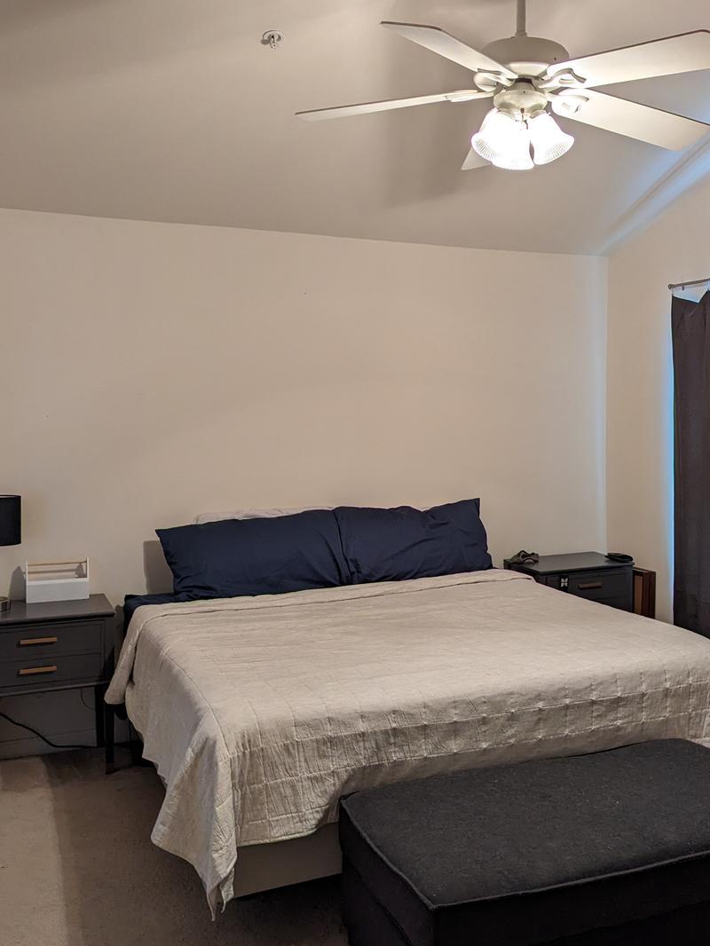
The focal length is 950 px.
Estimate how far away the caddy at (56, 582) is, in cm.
422.7
